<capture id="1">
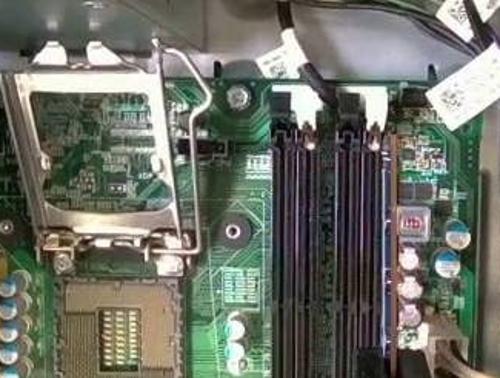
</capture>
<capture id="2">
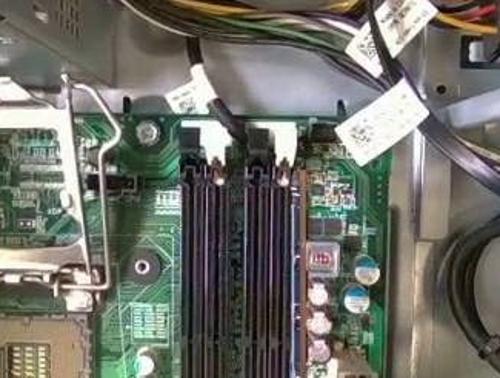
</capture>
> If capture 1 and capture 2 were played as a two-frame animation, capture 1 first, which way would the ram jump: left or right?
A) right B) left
B) left
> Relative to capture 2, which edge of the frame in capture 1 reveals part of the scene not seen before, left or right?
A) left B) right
A) left
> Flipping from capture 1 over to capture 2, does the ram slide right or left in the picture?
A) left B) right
A) left
